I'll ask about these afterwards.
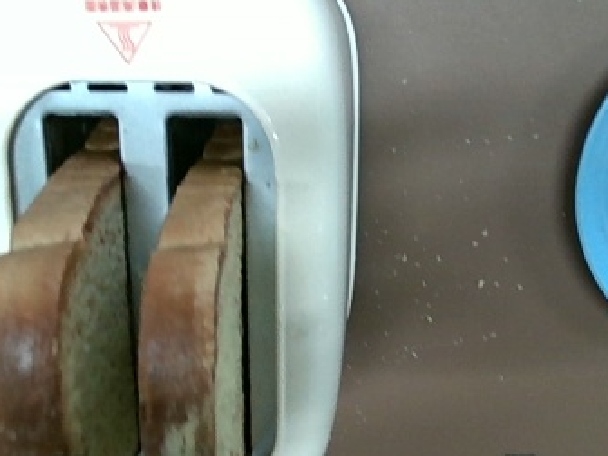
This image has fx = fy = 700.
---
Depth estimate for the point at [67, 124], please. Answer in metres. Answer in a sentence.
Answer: I'd say 0.253m.
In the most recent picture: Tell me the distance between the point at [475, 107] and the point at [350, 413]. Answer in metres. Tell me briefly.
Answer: Around 0.198m.
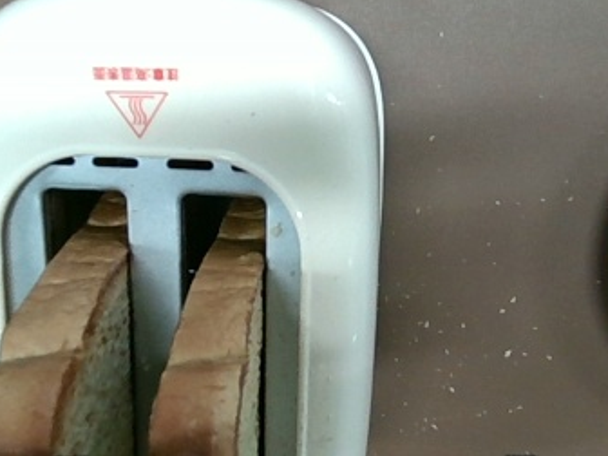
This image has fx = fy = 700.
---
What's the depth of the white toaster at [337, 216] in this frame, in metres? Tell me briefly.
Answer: Approximately 0.202m.
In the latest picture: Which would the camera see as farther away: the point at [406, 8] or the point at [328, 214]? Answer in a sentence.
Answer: That would be the point at [406, 8].
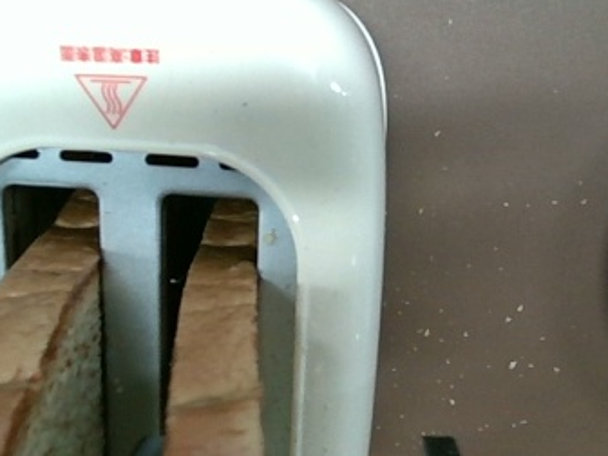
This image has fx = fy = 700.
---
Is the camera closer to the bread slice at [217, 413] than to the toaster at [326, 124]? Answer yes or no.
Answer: Yes.
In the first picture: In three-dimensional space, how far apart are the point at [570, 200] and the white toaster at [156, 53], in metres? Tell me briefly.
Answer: Around 0.258m.
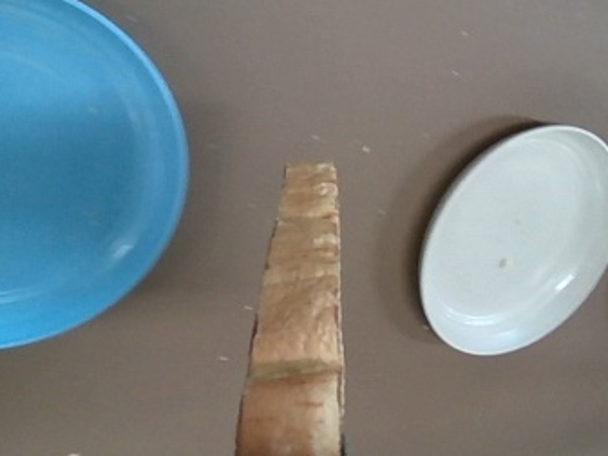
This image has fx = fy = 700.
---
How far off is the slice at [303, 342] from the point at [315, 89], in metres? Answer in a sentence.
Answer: The distance is about 0.319m.
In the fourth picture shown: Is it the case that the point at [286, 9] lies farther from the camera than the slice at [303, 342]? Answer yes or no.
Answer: Yes.
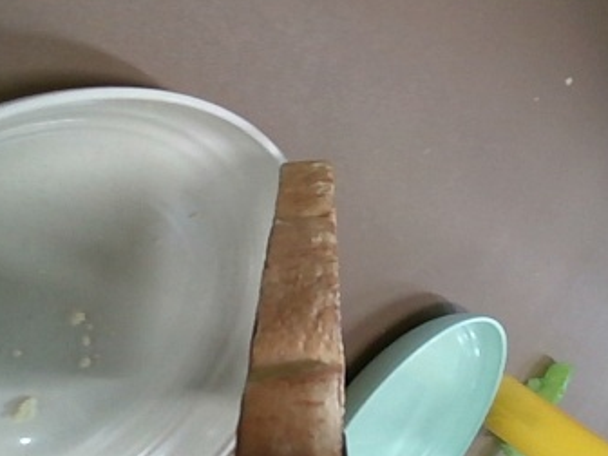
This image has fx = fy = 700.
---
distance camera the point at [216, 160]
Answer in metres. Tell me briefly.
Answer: 0.245m or so.
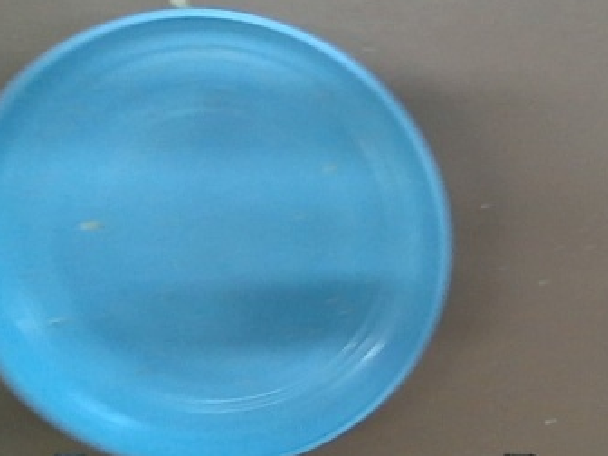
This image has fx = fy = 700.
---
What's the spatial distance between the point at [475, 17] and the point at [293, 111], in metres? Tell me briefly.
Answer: Close to 0.086m.
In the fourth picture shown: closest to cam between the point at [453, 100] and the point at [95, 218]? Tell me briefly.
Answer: The point at [95, 218], it seems.
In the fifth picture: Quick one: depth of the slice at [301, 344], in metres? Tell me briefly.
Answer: Roughly 0.138m from the viewpoint.
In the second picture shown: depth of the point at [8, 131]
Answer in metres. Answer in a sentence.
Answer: It's 0.201m away.
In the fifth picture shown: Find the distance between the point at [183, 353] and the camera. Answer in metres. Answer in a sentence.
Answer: The camera is 0.288m from the point at [183, 353].
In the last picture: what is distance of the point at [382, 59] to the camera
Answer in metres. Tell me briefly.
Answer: Depth: 0.292m.
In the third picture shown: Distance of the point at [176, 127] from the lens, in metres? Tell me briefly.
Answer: 0.172m, roughly.
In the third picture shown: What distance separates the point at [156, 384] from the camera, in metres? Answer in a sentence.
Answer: I'd estimate 0.195m.
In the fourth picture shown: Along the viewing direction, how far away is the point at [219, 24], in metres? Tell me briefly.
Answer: Depth: 0.393m.
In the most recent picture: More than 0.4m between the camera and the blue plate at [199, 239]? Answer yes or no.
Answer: No.
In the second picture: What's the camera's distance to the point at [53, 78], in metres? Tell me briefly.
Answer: 0.196m or so.
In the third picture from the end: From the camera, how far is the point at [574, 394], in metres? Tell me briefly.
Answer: Looks like 0.703m.
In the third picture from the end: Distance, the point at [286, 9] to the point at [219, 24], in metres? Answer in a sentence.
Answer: The distance is about 0.041m.
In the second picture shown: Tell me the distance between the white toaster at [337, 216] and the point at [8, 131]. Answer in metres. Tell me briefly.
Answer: Best guess: 0.096m.
